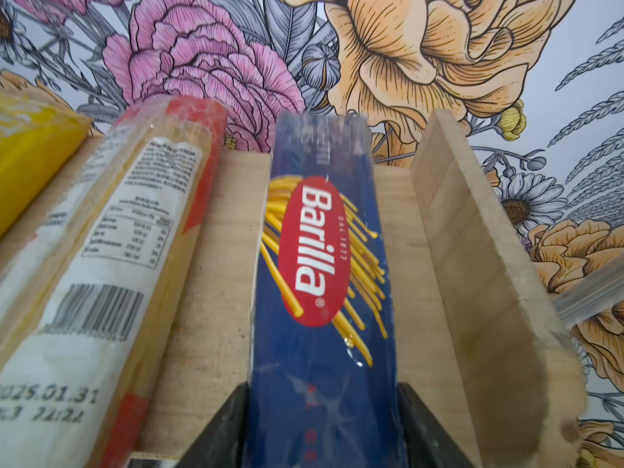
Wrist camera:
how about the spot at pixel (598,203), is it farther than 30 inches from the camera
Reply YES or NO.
NO
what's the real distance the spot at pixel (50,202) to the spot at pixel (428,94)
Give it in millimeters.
Around 382 millimeters, point to point.
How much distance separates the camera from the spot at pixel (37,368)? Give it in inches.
3.5 inches.
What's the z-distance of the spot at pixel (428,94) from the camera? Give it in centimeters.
Somewhere near 33.1 centimeters.
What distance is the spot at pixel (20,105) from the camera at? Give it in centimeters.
Its depth is about 20.7 centimeters.
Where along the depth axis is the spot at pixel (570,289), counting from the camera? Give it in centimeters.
Roughly 47.6 centimeters.
